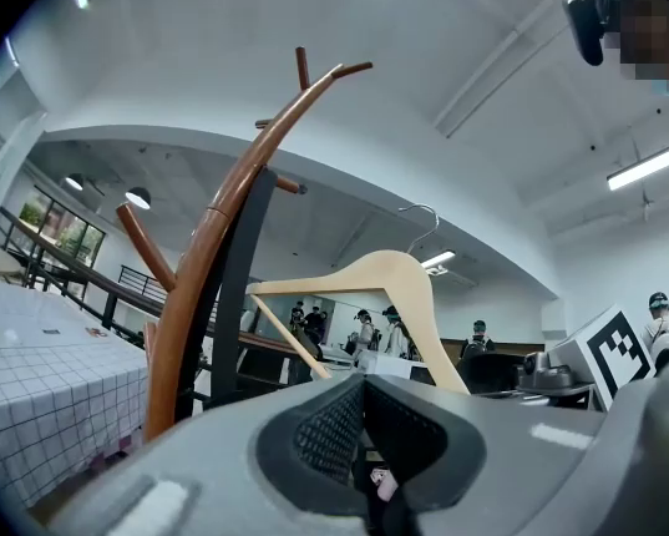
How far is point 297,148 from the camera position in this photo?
121.3 centimetres

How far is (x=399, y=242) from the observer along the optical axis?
3.918 meters

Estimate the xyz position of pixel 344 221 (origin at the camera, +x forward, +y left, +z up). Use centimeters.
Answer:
(381.9, -19.4, 96.1)

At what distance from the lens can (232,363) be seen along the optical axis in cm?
17.7

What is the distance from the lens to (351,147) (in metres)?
1.345

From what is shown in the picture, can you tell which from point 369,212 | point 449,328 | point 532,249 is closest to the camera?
point 532,249

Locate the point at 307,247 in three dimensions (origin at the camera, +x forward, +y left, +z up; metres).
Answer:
(5.172, 0.753, 0.566)

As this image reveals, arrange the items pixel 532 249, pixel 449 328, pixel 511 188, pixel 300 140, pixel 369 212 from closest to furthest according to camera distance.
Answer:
1. pixel 300 140
2. pixel 532 249
3. pixel 511 188
4. pixel 369 212
5. pixel 449 328

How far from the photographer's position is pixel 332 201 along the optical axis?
11.168 feet

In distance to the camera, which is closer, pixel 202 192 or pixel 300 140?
pixel 300 140

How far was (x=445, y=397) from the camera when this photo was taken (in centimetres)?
6.5

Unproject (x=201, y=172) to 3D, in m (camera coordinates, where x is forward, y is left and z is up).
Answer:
(3.331, 2.754, 1.971)

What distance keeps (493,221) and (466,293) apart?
9.290 feet

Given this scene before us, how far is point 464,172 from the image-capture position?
1.635m

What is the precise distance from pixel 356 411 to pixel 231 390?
157 mm

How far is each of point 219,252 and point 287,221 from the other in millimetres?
4336

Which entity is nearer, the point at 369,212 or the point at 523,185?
the point at 523,185

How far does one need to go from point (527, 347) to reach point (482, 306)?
131.5 cm

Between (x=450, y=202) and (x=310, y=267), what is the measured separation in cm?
444.8

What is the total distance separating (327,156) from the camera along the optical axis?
1.250 m

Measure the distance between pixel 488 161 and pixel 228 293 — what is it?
2901 mm

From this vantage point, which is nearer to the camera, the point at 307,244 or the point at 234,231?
the point at 234,231

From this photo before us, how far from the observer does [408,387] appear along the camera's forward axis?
0.267ft
